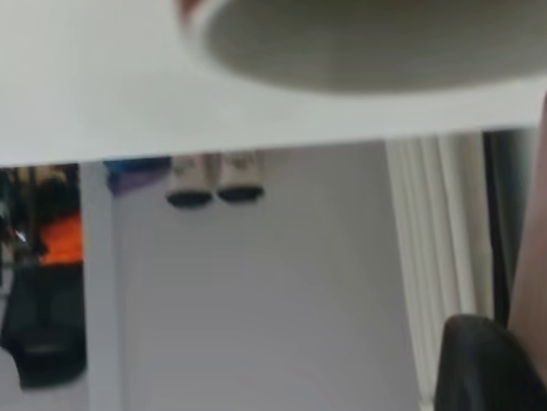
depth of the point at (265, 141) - 57.3 cm
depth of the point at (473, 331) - 12.2 cm
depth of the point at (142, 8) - 31.8 cm
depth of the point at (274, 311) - 125.6 cm
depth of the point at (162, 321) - 127.2 cm
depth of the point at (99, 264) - 129.4 cm
